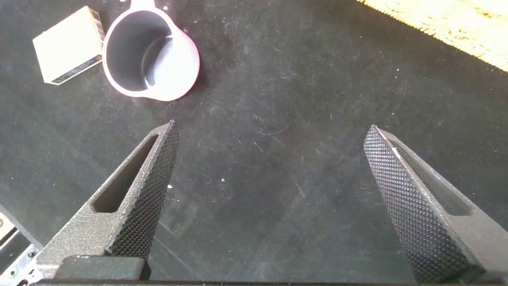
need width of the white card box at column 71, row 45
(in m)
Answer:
0.067
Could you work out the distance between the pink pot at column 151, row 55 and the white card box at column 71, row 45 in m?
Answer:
0.108
